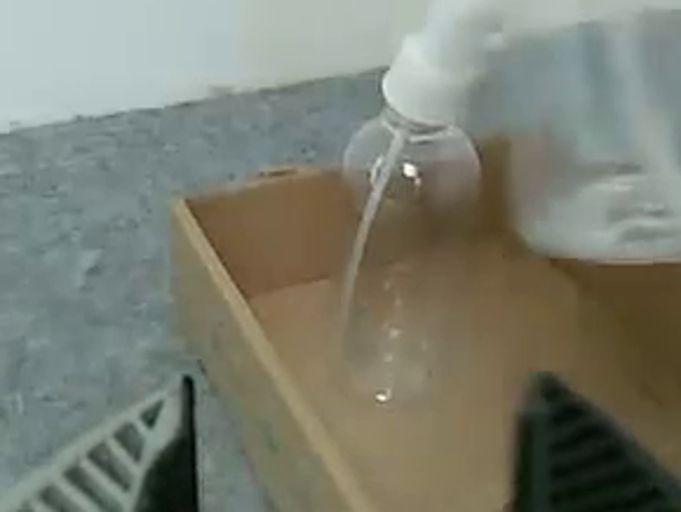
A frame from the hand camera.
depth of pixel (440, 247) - 333 mm.
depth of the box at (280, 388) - 283 mm.
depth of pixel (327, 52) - 542 mm.
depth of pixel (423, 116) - 291 mm.
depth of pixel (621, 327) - 392 mm.
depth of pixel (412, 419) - 348 mm.
